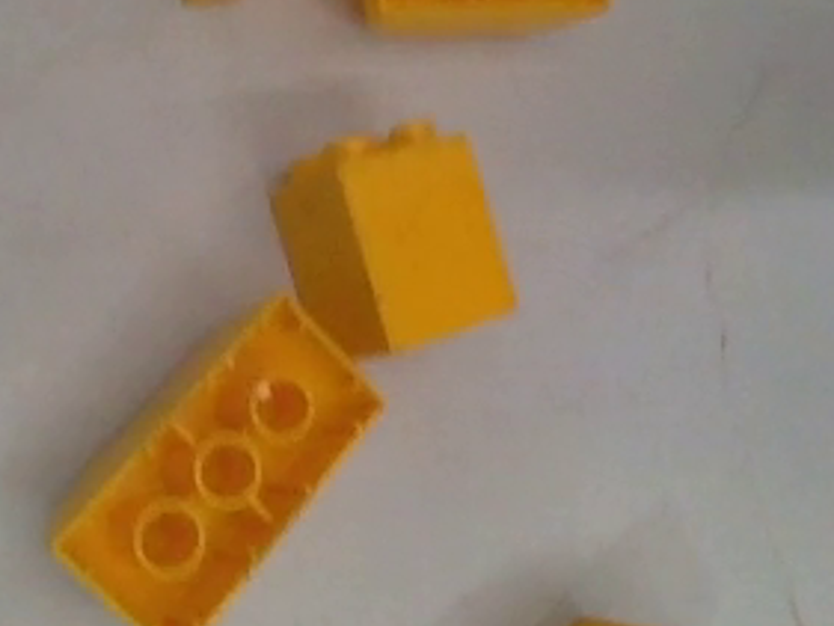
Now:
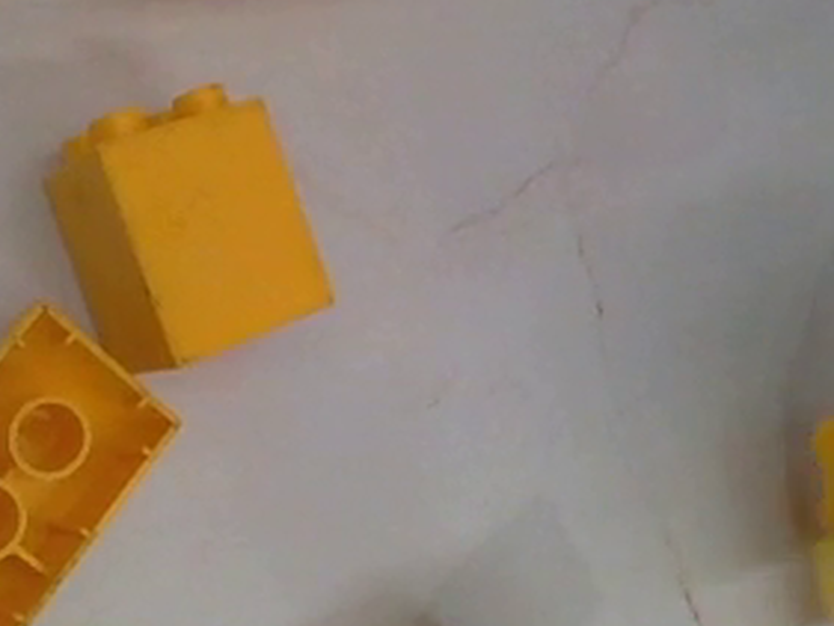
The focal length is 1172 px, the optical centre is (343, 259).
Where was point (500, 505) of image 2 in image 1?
[632, 507]
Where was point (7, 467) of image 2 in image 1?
[248, 428]
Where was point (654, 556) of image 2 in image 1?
[764, 566]
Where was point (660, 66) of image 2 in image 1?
[783, 127]
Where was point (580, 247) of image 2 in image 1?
[708, 284]
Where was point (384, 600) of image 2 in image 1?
[531, 581]
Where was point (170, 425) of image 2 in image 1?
[377, 405]
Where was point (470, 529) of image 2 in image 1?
[606, 526]
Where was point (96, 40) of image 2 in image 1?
[315, 77]
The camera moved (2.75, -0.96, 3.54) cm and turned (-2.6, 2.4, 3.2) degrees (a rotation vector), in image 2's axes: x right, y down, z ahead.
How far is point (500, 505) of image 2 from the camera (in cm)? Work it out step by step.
In image 1: (632, 507)
Lens distortion: small
Corrected for the turn = (632, 507) rotated by (2.6, -2.4, -3.2) degrees = (590, 435)
Parallax in x = 590 - 500 = 90 px
Pixels from centre = 590 - 343 = 247 px
Depth = (focal length * move right - pixels from centre * move ahead) / parallax = (1172 * 2.75 - 247 * 3.54) / 90 = (3223 - 874.38) / 90 = 2348.62 / 90 = 26.1 cm
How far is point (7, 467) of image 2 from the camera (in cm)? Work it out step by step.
In image 1: (248, 428)
Lens distortion: small
Corrected for the turn = (248, 428) rotated by (2.6, -2.4, -3.2) degrees = (207, 381)
Parallax in x = 207 - 7 = 200 px
Pixels from centre = 207 - 343 = -136 px
Depth = (focal length * move right - pixels from centre * move ahead) / parallax = (1172 * 2.75 - (-136) * 3.54) / 200 = (3223 - (-481.44)) / 200 = 3704.44 / 200 = 18.5 cm
